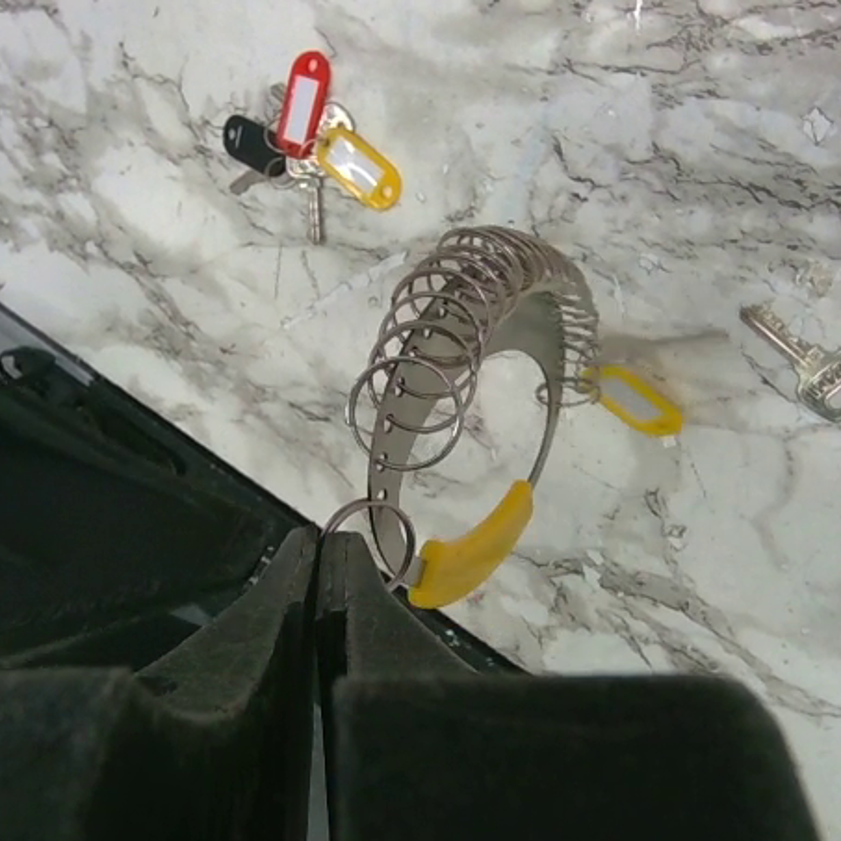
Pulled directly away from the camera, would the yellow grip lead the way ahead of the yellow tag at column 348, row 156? no
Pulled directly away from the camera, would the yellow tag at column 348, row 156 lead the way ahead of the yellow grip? yes
